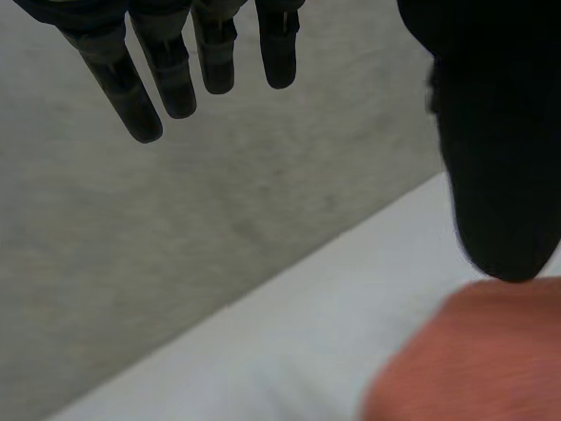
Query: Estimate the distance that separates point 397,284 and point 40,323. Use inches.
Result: About 20.4 inches
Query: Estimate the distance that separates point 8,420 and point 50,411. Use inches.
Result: About 2.1 inches
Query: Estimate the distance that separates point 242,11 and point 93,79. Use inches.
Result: About 11.2 inches
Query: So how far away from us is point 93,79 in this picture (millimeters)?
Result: About 588 millimeters
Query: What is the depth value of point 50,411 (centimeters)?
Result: About 56.0 centimeters
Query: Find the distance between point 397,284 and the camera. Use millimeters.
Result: About 465 millimeters
